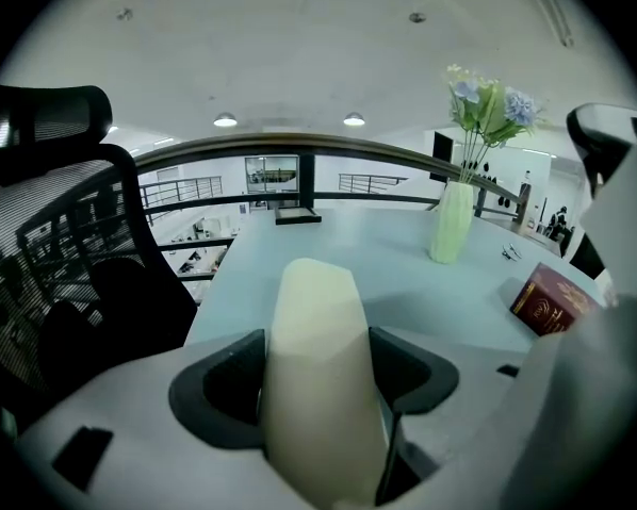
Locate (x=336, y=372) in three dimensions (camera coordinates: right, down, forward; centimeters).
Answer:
(0.9, 5.7, 6.8)

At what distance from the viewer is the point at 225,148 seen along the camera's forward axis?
0.42 meters

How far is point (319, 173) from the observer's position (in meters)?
5.49

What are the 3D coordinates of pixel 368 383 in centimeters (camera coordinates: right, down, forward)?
(2.5, 6.5, 6.7)

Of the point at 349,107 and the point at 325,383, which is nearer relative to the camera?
the point at 325,383

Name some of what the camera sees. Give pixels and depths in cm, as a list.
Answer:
- vase (452,221): 19.5 cm

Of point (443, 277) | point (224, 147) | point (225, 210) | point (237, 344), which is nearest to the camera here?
point (237, 344)

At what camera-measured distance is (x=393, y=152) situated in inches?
22.76

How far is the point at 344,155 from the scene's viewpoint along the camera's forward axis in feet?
1.83

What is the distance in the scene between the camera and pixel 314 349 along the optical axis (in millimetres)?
76

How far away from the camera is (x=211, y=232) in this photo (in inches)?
188.98

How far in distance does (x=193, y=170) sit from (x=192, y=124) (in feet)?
3.79

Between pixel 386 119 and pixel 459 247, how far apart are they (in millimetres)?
5121

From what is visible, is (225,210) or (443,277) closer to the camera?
(443,277)

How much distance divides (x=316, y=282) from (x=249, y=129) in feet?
18.75

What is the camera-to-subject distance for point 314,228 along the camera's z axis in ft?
1.18

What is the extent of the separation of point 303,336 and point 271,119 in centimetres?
547.9

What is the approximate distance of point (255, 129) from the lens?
3.94 meters
